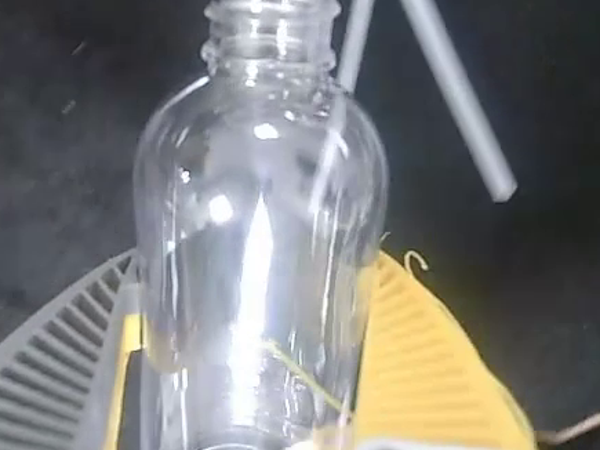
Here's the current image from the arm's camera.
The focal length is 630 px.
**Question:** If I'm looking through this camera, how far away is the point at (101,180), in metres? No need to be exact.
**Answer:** Its depth is about 0.15 metres.

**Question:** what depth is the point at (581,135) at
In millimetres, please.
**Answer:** Approximately 155 millimetres.

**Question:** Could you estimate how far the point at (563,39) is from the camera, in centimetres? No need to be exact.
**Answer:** I'd say 14 centimetres.

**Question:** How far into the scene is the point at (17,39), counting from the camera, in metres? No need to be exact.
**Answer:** Looks like 0.13 metres.

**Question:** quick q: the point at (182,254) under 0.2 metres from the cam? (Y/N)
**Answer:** Y.

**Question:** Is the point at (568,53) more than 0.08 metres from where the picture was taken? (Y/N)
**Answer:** Y.

